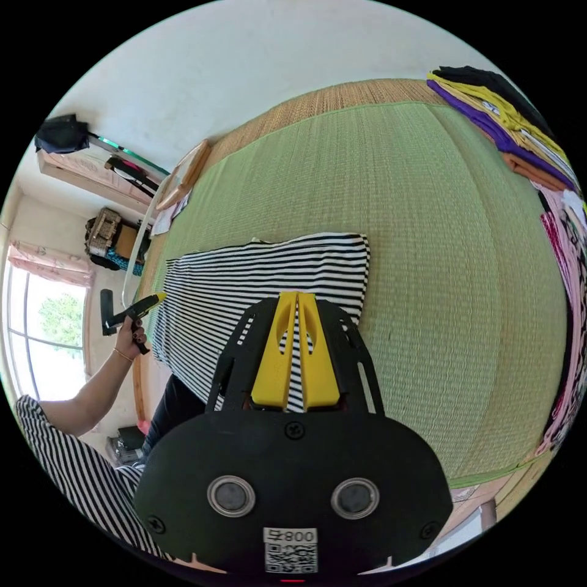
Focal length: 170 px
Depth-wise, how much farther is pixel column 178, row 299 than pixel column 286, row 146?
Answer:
~3.9 inches
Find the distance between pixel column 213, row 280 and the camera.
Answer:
~15.9 inches
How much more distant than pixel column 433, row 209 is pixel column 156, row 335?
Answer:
~12.7 inches
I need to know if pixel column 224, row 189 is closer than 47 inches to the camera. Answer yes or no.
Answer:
yes
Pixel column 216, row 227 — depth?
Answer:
~18.3 inches
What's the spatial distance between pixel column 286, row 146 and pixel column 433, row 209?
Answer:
~17.1 inches
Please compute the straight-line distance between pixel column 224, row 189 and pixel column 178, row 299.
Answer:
~15.9 inches
